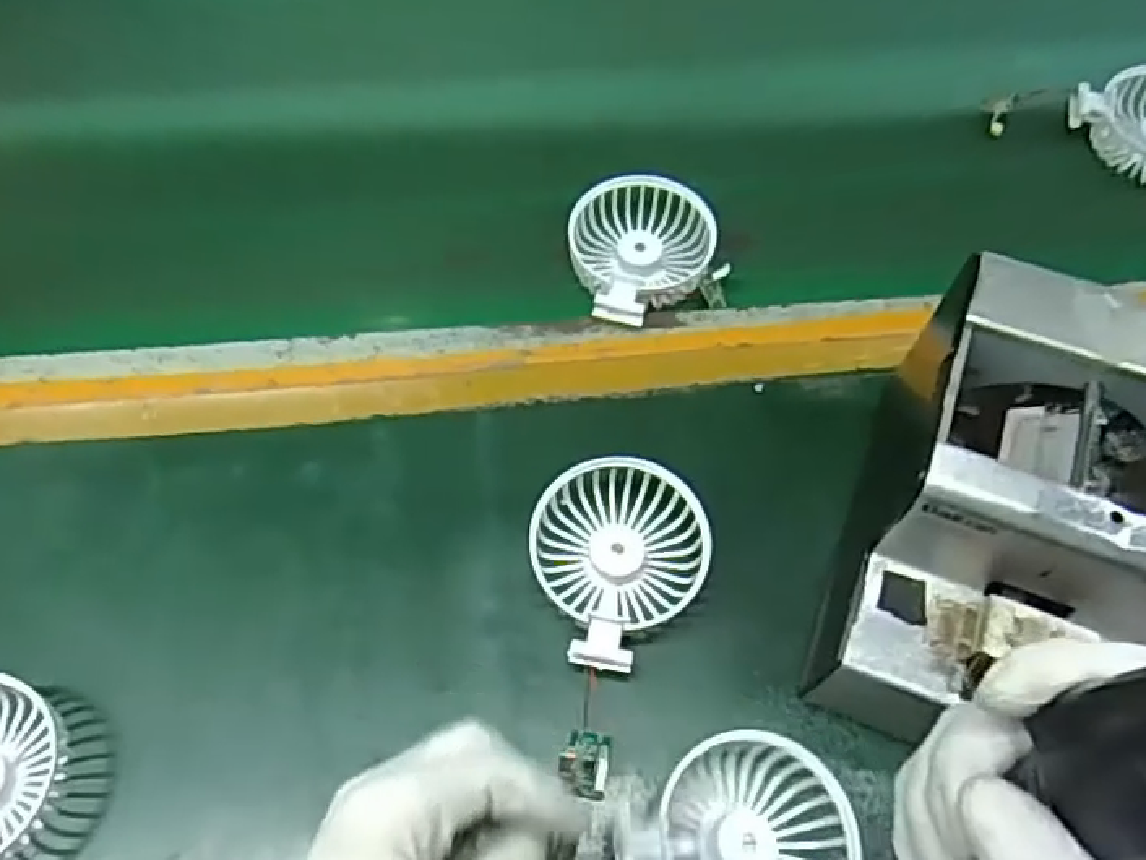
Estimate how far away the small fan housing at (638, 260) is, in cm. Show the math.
Opposite edges: (570, 264), (728, 264)
Actual size ≈ 9.7 cm
Apparent size = 728 − 570 = 158 px
Focal length ≈ 940 px
Depth = focal length × actual size / apparent size = 940 × 9.7 / 158 = 57.7 cm
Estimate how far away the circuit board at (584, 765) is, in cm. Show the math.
Opposite edges: (584, 729), (584, 799)
Actual size ≈ 3.3 cm
Apparent size = 799 − 729 = 70 px
Depth = focal length × actual size / apparent size = 940 × 3.3 / 70 = 44.3 cm
